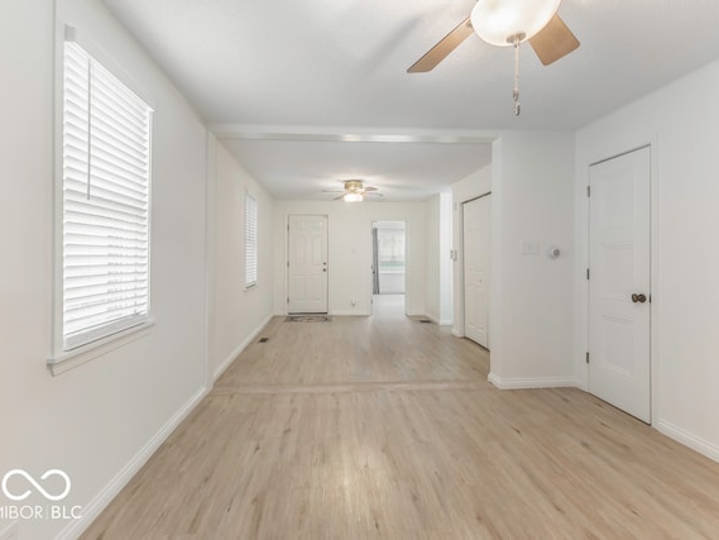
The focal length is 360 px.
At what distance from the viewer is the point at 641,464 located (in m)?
2.06

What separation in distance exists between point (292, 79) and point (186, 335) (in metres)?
2.05

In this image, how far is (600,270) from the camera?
3.06m

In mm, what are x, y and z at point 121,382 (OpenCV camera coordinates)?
(-1258, 597, 1938)

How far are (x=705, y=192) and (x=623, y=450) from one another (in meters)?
1.71

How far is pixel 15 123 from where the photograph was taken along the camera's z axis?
129 centimetres

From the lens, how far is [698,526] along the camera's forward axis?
1574mm

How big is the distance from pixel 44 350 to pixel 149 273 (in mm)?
838

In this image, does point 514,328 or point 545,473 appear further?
point 514,328

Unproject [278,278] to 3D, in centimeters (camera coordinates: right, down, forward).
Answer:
(-165, 18, 738)

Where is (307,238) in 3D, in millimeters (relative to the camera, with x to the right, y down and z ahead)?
(-1056, -653, 7400)

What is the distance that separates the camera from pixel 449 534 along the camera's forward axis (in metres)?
1.56

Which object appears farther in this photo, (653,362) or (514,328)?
(514,328)

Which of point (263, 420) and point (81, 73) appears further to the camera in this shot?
point (263, 420)

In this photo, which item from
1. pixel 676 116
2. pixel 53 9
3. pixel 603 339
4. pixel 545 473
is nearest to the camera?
pixel 53 9

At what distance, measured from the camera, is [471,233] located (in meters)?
5.04

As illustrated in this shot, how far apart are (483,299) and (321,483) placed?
3.52 m

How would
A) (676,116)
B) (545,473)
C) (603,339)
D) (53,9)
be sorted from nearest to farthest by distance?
(53,9) → (545,473) → (676,116) → (603,339)

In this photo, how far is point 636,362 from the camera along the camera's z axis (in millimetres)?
2695

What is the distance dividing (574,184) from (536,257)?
2.60 feet

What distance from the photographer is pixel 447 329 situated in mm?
6080

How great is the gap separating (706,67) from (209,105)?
3.43 metres

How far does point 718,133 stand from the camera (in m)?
2.12
